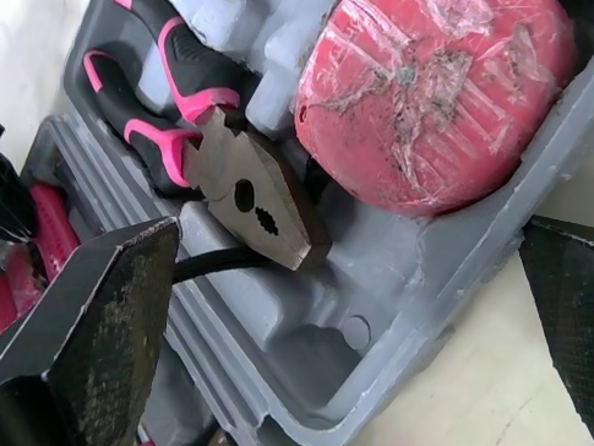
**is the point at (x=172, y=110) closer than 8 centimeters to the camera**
nope

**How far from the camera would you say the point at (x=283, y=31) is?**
about 12.2 centimeters

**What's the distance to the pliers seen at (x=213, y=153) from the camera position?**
about 13.3 centimeters

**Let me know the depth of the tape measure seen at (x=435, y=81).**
about 9.0 centimeters

